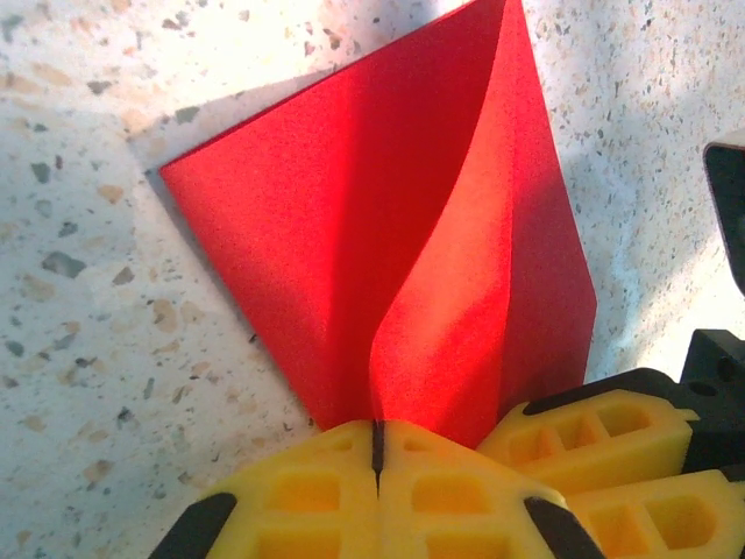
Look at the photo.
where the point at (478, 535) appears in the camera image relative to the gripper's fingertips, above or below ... Below.
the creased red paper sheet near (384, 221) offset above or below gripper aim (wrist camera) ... 0.04 m up.
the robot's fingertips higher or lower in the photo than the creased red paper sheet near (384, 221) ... Lower.
